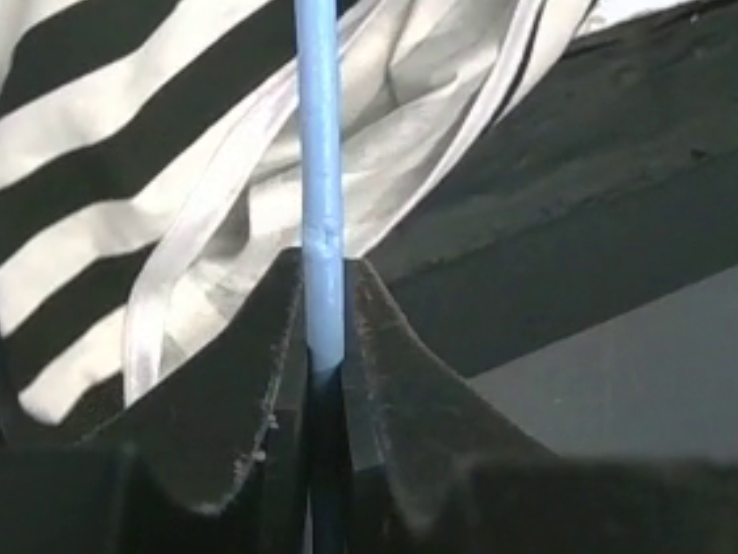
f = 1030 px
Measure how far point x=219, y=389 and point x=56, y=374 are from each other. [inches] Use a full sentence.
Point x=56, y=374 lies at a distance from point x=219, y=389 of about 10.4 in.
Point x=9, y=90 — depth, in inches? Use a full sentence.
The camera is separated from point x=9, y=90 by 11.6 in.
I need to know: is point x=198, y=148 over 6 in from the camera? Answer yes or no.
Yes
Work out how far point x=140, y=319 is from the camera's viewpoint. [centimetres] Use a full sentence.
The camera is separated from point x=140, y=319 by 34.0 cm.
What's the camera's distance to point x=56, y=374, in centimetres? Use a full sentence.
Point x=56, y=374 has a depth from the camera of 34.3 cm.
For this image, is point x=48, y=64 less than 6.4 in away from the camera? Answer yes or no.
No
